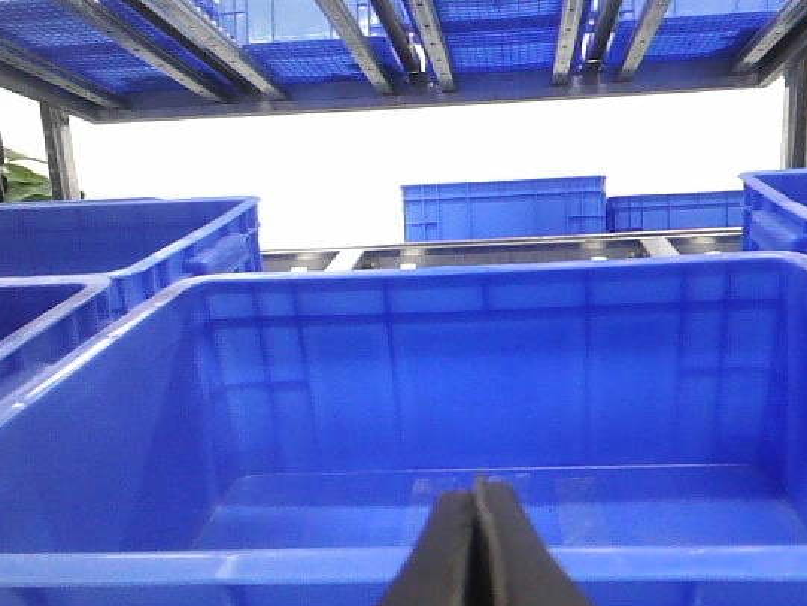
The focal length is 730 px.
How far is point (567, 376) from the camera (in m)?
0.524
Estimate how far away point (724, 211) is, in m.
1.832
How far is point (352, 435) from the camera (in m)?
0.550
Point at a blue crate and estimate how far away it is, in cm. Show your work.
Position in the image: (566, 205)
Endpoints: (404, 214), (603, 204)
Span in the image = √((603 − 404)² + (214 − 204)²) = 199 px
Real span ≈ 41.9 cm
Depth = focal length × real span / span in the image = 730 × 41.9 / 199 = 153.7 cm
